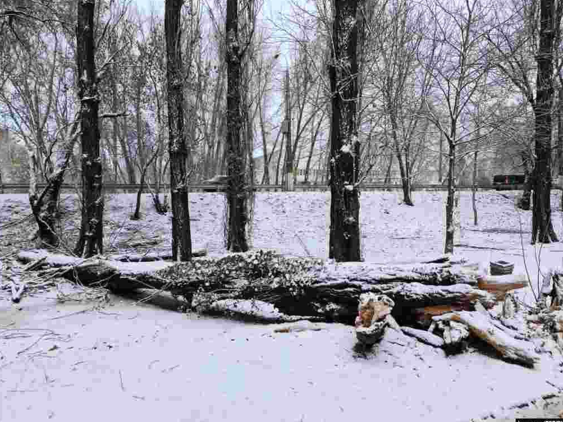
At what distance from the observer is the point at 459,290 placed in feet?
11.3

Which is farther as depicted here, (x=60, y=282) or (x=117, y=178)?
(x=117, y=178)

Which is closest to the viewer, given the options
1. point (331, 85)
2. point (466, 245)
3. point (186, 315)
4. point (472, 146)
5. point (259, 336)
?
point (259, 336)

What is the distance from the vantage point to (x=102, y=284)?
186 inches

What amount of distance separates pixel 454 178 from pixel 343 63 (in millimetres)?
4570

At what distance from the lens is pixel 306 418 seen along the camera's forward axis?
231 cm

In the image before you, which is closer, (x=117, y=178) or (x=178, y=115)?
(x=178, y=115)

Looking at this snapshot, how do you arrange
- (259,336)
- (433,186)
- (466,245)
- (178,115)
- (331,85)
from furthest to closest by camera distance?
(433,186) > (466,245) > (178,115) > (331,85) > (259,336)

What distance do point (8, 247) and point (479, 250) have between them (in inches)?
622

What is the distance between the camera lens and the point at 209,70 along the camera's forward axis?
18033mm

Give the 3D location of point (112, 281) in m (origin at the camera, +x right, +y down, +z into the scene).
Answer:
(-2.37, 1.00, 4.65)

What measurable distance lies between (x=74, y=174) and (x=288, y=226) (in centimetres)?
866

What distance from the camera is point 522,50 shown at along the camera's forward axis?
29.4 feet

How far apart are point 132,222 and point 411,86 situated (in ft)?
41.7

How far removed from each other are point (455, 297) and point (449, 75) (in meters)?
6.23

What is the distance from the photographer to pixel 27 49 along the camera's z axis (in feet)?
22.6

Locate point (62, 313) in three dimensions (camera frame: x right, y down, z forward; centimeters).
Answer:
(-271, 128, 411)

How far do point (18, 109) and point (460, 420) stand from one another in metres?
15.9

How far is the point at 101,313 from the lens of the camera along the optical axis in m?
4.15

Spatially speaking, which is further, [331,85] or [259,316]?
[331,85]

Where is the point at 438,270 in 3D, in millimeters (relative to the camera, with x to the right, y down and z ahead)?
(1709, 645, 3617)

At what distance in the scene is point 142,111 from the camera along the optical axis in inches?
611

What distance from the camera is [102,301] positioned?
456cm
